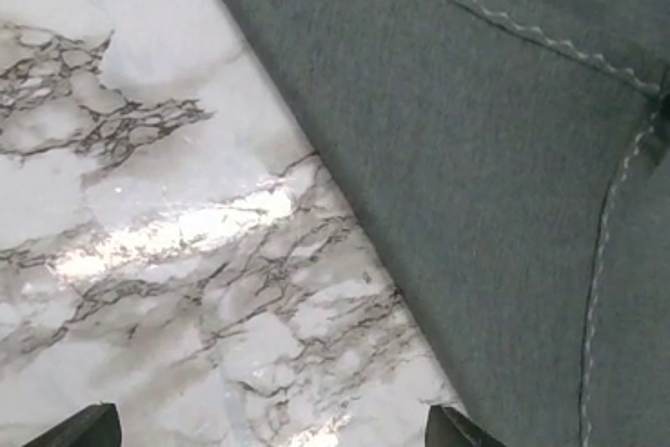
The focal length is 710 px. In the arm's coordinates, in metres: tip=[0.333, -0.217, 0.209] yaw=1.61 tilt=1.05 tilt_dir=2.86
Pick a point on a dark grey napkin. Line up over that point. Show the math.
Dark grey napkin: pixel (471, 46)
Spot straight below the gripper: (81, 408)
Gap right in the picture ~ 0.222 m
Gap up in the picture ~ 0.217 m
Picture right, in the arm's axes = (cos(yaw), sin(yaw)) = (cos(1.61), sin(1.61)) = (-0.039, 0.999)
Picture up, in the arm's axes = (-sin(yaw), cos(yaw)) = (-0.999, -0.039)
Move = gap right * picture right + gap up * picture up = 0.222 * (-0.039, 0.999) + 0.217 * (-0.999, -0.039) = (-0.225, 0.213) m
Target = tip + move = (0.333, -0.217) + (-0.225, 0.213) = (0.108, -0.004) m
Distance to move = sqrt((-0.225)**2 + 0.213**2) = 0.310 m
Lined up to begin with (within 0.02 m)? 0.310 >= 0.02, so no
